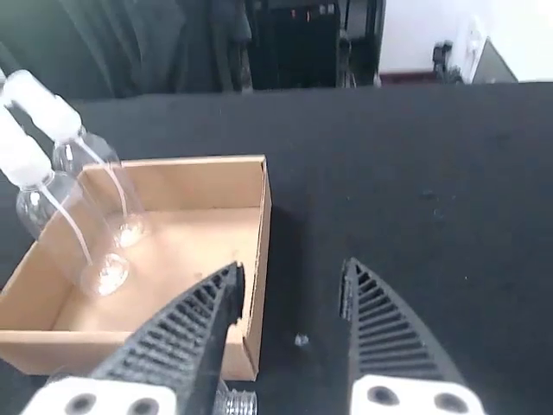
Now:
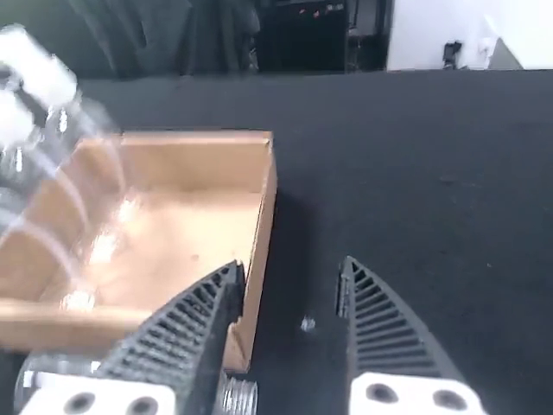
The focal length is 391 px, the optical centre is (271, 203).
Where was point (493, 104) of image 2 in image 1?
[475, 117]
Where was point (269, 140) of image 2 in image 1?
[263, 159]
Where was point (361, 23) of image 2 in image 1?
[352, 25]
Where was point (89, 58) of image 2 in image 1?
[85, 76]
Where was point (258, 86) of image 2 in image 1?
[252, 104]
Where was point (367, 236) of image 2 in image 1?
[358, 250]
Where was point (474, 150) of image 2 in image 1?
[458, 163]
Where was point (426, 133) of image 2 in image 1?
[412, 148]
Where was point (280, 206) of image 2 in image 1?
[275, 223]
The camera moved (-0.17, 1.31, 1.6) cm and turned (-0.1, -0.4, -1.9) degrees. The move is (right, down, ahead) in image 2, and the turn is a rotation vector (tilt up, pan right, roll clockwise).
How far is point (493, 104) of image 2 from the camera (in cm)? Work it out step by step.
Same point in image 1: (475, 117)
Lens distortion: small
Without the rotation = (475, 117) rotated by (0.1, 0.4, 1.9) degrees = (481, 123)
Parallax in y = 123 − 104 = 19 px
Pixels from centre = 123 − 203 = -80 px
Depth = (focal length × move down − pixels from centre × move ahead) / parallax = (391 × 1.31 − (-80) × 1.6) / 19 = (512.21 − (-128)) / 19 = 640.21 / 19 = 33.7 cm
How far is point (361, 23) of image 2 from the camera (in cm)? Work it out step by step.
Same point in image 1: (352, 25)
Lens distortion: small
Without the rotation = (352, 25) rotated by (0.1, 0.4, 1.9) degrees = (361, 27)
Parallax in y = 27 − 23 = 4 px, too small to triangulate
Estimated depth ≈ 155.3 cm
